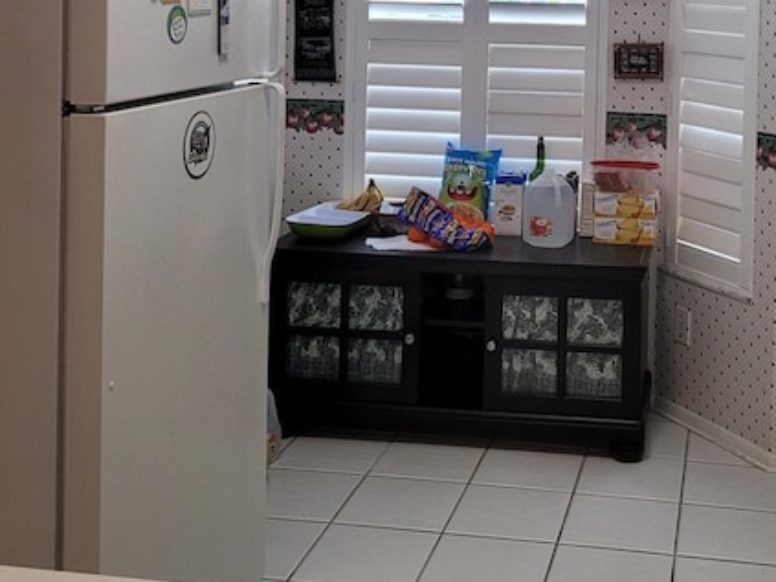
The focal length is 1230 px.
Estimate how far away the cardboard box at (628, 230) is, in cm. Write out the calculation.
Opposite edges: (593, 230), (657, 233)
Physical size ≈ 22.8 cm
Size in the image = √((657 - 593)² + (233 - 230)²) = 64 px
Depth = focal length · physical size / size in the image = 1230 · 22.8 / 64 = 438.2 cm
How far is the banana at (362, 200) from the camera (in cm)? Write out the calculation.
Opposite edges: (336, 208), (373, 179)
Physical size ≈ 17.3 cm
Size in the image = √((373 - 336)² + (208 - 179)²) = 47 px
Depth = focal length · physical size / size in the image = 1230 · 17.3 / 47 = 452.7 cm
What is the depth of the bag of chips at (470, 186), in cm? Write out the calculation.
Opposite edges: (496, 149), (484, 219)
Physical size ≈ 25.9 cm
Size in the image = √((496 - 484)² + (219 - 149)²) = 71 px
Depth = focal length · physical size / size in the image = 1230 · 25.9 / 71 = 448.7 cm
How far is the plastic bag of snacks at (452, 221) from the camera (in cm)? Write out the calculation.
Opposite edges: (402, 207), (490, 244)
Physical size ≈ 33.4 cm
Size in the image = √((490 - 402)² + (244 - 207)²) = 95 px
Depth = focal length · physical size / size in the image = 1230 · 33.4 / 95 = 432.4 cm
